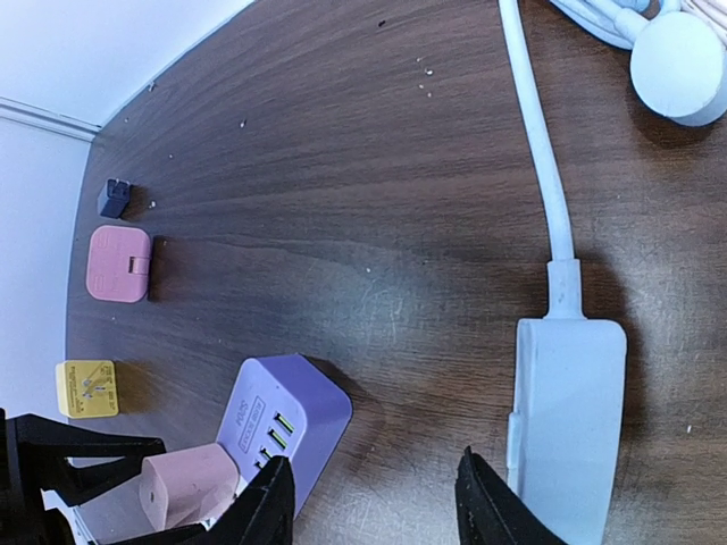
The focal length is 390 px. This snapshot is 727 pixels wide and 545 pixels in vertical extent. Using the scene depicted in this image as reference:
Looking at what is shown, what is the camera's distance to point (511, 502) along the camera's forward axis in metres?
0.066

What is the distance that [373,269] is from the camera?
0.175 meters

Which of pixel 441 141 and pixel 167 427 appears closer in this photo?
pixel 441 141

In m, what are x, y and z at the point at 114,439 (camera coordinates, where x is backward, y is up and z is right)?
(-0.153, -0.086, -0.129)

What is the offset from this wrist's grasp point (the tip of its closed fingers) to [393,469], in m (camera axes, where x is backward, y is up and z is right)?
(-0.065, -0.035, 0.009)

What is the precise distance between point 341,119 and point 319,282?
0.088 m

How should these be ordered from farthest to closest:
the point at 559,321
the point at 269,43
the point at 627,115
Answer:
the point at 269,43, the point at 627,115, the point at 559,321

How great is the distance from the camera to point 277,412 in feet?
0.523

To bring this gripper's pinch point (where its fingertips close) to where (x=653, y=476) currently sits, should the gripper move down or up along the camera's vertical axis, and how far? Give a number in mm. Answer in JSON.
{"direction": "down", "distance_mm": 20}

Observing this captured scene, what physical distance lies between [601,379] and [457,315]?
7.3 cm

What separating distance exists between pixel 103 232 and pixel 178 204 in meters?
0.077

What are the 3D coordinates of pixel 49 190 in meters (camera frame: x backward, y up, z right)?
(-0.503, 0.140, -0.559)

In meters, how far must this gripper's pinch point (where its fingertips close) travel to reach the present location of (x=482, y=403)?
0.064

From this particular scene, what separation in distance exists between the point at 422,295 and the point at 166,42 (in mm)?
419

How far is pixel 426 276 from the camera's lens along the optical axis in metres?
0.160

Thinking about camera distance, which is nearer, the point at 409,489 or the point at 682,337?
the point at 682,337

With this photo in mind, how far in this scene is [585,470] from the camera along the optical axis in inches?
3.20

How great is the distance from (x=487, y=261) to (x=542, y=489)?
88mm

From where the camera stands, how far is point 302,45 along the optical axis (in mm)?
227

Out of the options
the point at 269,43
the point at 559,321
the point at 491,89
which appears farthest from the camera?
the point at 269,43

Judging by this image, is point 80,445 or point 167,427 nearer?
point 80,445

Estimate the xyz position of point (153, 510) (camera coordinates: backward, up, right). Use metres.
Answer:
(-0.142, -0.117, -0.105)

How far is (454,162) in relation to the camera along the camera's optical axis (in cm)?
15.8

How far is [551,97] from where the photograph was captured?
0.136 metres

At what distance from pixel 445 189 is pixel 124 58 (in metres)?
0.463

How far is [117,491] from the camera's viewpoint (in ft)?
1.126

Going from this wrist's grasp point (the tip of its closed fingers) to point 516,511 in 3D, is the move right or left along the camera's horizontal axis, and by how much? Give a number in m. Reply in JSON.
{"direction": "right", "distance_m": 0.028}
